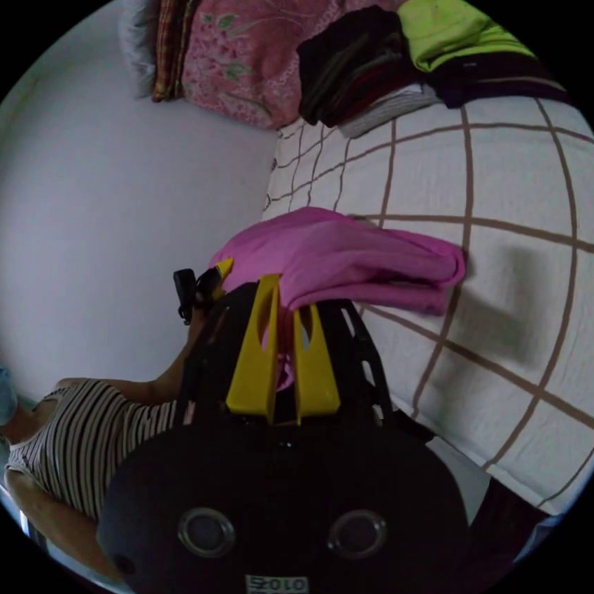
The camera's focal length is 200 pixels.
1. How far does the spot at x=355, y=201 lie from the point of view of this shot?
0.578 m
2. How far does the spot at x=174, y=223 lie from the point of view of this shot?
0.997 m
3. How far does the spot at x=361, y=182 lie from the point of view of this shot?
0.556 m
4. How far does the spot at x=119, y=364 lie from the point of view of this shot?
0.956 m
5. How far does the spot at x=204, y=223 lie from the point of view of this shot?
1.090 m
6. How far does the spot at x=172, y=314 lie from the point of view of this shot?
1.102 m
